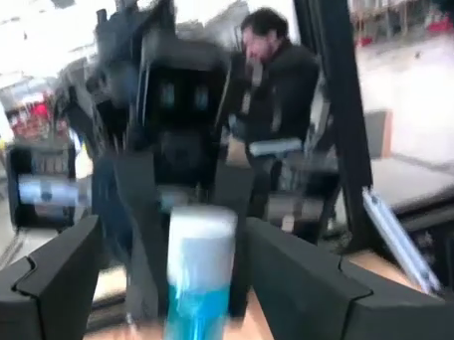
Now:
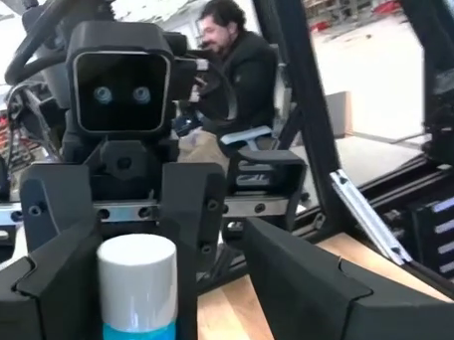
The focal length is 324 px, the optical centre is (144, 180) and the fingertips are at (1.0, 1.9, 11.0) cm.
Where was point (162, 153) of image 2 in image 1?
[213, 150]
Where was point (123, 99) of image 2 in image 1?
[185, 102]
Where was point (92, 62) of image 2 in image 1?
[161, 71]
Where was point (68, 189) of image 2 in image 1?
[135, 172]
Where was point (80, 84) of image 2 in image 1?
[149, 88]
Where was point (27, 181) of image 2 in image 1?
[101, 163]
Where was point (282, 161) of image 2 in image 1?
[316, 172]
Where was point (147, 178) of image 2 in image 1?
[198, 170]
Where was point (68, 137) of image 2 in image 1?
[131, 130]
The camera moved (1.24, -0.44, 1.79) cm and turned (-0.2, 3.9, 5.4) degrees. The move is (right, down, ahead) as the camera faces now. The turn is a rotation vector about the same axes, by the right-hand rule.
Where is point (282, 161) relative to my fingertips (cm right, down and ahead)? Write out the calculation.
In image 1: (316, 172)
Lens distortion: small
Without the rotation = (316, 172) rotated by (0.2, -3.9, -5.4) degrees = (287, 157)
Disparity in x = 287 - 282 = 5 px, too small to triangulate
Estimated depth: about 16.0 cm
Right of the camera = (x - centre x) * depth / focal length = (282 - 144) * 16.0 / 324 = 6.8 cm
Down from the camera = (y - centre y) * depth / focal length = (161 - 180) * 16.0 / 324 = -0.9 cm
From the fingertips = (right, down, depth) - fingertips = (6.8, -0.9, 16.0) - (1.0, 1.9, 11.0) = (5.8, -2.8, 5.0) cm
Between the fingers? no
